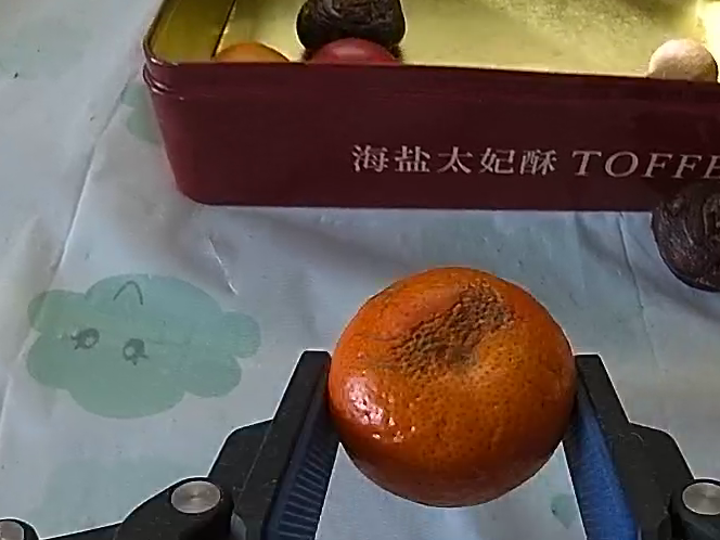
Operator: For a time-of-flight sensor at the lens, would the dark fruit at (350,12) or the scarred orange tangerine at (452,398) return its echo earlier? Answer the scarred orange tangerine at (452,398) or the dark fruit at (350,12).
Robot: the scarred orange tangerine
Operator: If you ran a tape measure from the lens to each object, which of the dark fruit at (350,12) or the scarred orange tangerine at (452,398) would give the larger reading?
Robot: the dark fruit
